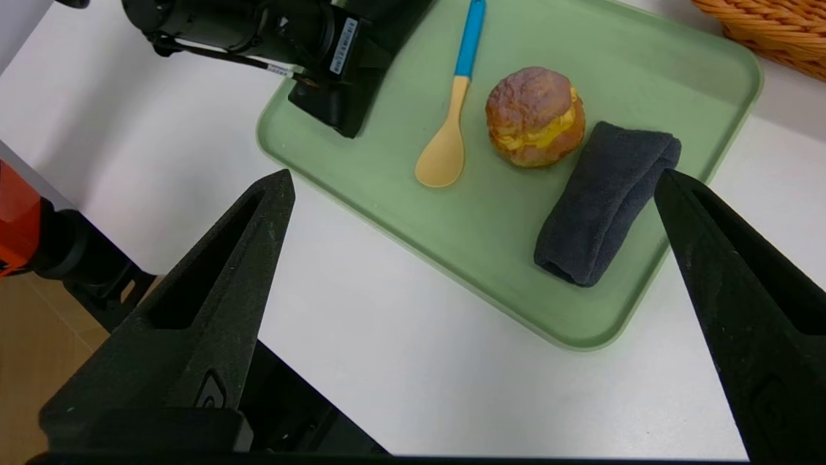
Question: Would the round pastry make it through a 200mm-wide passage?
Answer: Yes

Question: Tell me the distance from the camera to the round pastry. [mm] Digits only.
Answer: 347

